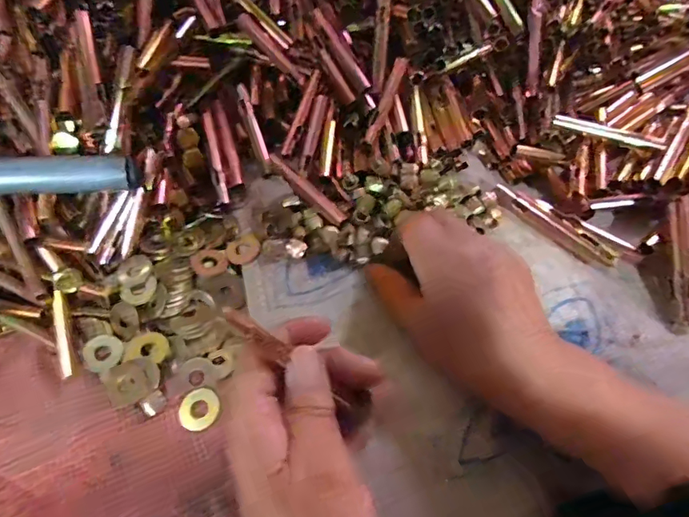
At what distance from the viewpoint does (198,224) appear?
1.105 ft

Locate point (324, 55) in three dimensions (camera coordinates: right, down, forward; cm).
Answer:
(-1.7, -16.5, 37.6)

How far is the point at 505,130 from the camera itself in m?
0.41

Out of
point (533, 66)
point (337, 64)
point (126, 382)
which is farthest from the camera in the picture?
point (533, 66)

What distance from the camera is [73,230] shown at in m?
0.32

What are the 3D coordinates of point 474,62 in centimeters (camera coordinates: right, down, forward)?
(11.5, -17.4, 42.1)

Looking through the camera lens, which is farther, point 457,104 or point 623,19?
point 623,19

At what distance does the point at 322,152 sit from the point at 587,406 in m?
0.24

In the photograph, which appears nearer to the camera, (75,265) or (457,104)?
(75,265)

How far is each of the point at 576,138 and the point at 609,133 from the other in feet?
0.07

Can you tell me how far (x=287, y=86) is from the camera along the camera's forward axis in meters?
0.40

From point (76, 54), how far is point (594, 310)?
392 mm

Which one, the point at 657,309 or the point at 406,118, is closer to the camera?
the point at 657,309

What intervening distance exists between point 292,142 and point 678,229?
27.8 centimetres

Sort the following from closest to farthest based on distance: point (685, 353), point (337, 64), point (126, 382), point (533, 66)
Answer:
point (126, 382)
point (685, 353)
point (337, 64)
point (533, 66)

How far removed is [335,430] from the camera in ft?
0.64

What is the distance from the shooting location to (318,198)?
1.101ft

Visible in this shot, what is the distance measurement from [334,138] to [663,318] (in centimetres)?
26.0

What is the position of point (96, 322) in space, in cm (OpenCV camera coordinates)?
(-16.8, 4.4, 30.0)

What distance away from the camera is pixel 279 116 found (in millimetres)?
390

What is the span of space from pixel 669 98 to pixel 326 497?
44.5 cm

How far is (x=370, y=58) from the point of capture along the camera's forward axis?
0.38m

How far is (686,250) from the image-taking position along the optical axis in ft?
1.07
